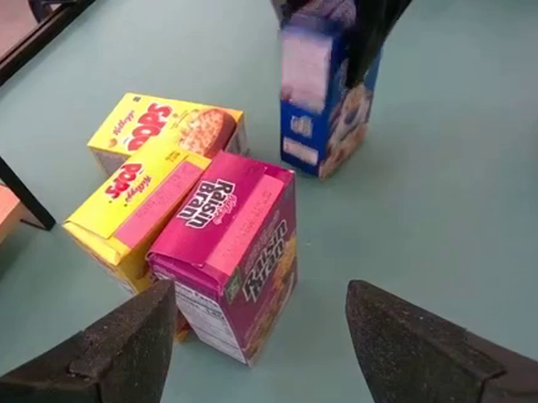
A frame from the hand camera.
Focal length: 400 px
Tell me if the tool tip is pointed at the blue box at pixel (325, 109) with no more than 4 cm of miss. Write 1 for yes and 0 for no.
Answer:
0
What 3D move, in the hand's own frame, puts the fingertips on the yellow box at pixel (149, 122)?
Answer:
Left by 7.7 cm / up by 2.2 cm / forward by 26.4 cm.
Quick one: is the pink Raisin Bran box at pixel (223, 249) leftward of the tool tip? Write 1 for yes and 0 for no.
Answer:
1
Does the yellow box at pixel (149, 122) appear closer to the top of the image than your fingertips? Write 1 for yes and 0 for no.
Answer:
1.
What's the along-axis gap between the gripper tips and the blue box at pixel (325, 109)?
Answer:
Roughly 19.5 cm.
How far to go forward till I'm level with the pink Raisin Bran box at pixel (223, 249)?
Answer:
Roughly 6.4 cm.
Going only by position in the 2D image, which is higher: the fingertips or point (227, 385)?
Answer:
The fingertips.
